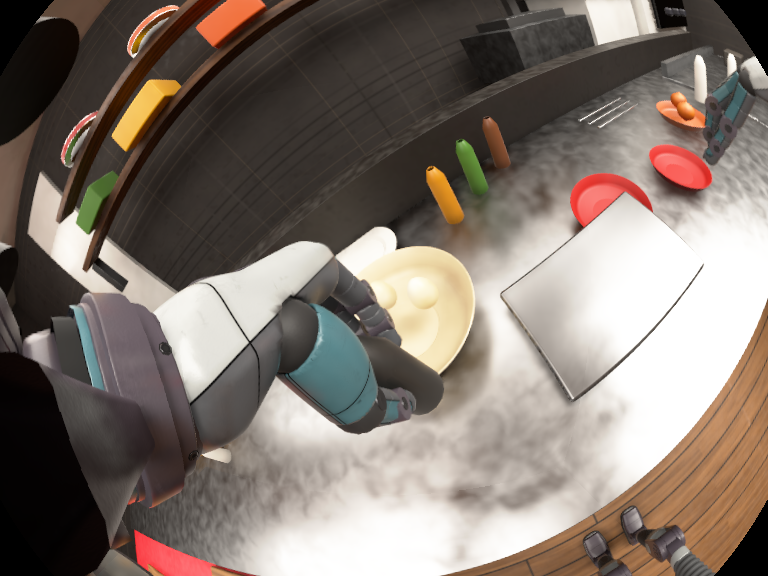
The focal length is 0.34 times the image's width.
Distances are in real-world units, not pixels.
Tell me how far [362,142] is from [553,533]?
1.98 metres

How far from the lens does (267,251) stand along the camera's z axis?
83.8 centimetres

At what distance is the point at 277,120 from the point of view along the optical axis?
1.33m

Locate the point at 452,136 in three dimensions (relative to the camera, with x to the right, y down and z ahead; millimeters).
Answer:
(224, -494, 745)

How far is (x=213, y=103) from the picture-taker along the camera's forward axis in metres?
1.10

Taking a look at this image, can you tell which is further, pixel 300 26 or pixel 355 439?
pixel 300 26

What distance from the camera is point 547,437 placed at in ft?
1.09

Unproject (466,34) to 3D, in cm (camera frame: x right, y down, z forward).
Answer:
(57.4, -176.4, 116.7)

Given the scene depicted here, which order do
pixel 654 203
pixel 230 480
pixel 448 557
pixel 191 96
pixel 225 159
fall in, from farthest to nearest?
1. pixel 225 159
2. pixel 191 96
3. pixel 230 480
4. pixel 654 203
5. pixel 448 557

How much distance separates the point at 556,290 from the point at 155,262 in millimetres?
2529

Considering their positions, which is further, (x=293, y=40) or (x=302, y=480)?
(x=293, y=40)

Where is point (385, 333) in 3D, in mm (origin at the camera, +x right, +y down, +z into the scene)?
(1, 38, 216)

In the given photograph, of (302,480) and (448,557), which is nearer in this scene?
(448,557)

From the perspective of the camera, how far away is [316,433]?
1.892ft

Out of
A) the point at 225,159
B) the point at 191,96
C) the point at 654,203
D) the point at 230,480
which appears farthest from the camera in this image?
the point at 225,159

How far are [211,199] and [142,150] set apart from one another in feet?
2.37

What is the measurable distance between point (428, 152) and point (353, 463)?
890mm

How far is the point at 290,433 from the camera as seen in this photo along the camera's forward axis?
61.5cm

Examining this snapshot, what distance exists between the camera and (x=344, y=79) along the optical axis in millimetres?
1272

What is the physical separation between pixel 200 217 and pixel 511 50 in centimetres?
222.8

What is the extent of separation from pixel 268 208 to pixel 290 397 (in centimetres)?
145.3

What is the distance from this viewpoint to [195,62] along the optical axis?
34.42 inches

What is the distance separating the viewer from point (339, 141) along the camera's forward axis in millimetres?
1546
